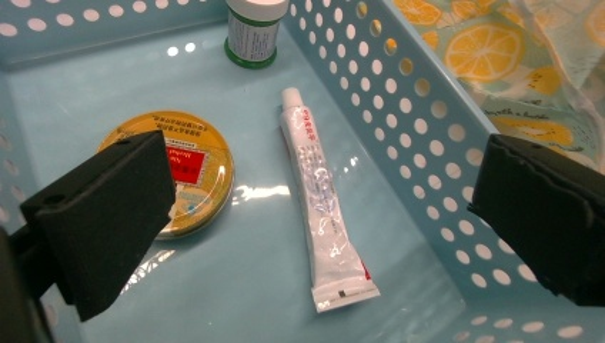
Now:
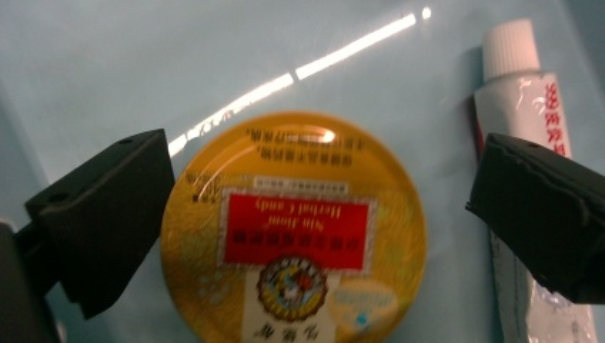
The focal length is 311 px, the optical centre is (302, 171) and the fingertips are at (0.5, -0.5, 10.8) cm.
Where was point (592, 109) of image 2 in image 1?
[347, 132]
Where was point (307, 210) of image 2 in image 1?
[173, 152]
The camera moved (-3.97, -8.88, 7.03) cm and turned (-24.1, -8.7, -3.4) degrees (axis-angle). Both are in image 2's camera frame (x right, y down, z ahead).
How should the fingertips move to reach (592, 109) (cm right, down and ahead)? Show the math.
In image 1: (347, 132)
Lens distortion: small
Corrected for the turn = (347, 132) rotated by (24.1, 8.7, 3.4) degrees = (416, -18)
Disparity in x = 416 − 592 = -176 px
Pixels from centre = 416 − 302 = 114 px
Depth = (focal length × move right − pixels from centre × move ahead) / disparity = (311 × (-3.97) − 114 × 7.03) / (-176) = (-1234.67 − 801.42) / (-176) = -2036.09 / (-176) = 11.6 cm
Right of the camera ≈ 11.0 cm
Down from the camera ≈ -2.3 cm
From the fingertips = (right, down, depth) − fingertips = (11.0, -2.3, 11.6) − (0.5, -0.5, 10.8) = (10.5, -1.8, 0.8) cm
Is that point where the fingertips would close? no
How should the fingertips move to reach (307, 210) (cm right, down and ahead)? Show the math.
In image 1: (173, 152)
Lens distortion: small
Corrected for the turn = (173, 152) rotated by (24.1, 8.7, 3.4) degrees = (219, 6)
Disparity in y = 6 − 210 = -204 px
Pixels from centre = 6 − 171 = -165 px
Depth = (focal length × move down − pixels from centre × move ahead) / disparity = (311 × (-8.88) − (-165) × 7.03) / (-204) = (-2761.68 − (-1159.95)) / (-204) = -1601.73 / (-204) = 7.9 cm
Right of the camera = (x − centre x) × depth / focal length = (307 − 302) × 7.9 / 311 = 0.1 cm
Down from the camera = (y − centre y) × depth / focal length = (210 − 171) × 7.9 / 311 = 1.0 cm
From the fingertips = (right, down, depth) − fingertips = (0.1, 1.0, 7.9) − (0.5, -0.5, 10.8) = (-0.4, 1.5, -2.9) cm
Is that point where the fingertips would close? maybe
